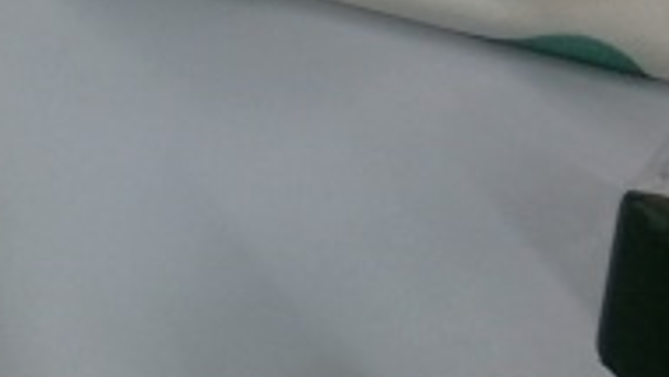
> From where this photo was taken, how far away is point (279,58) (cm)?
20.0
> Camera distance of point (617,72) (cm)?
20.5
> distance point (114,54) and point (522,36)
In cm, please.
10.5
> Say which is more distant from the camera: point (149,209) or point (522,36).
point (522,36)
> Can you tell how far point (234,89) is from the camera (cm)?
19.3
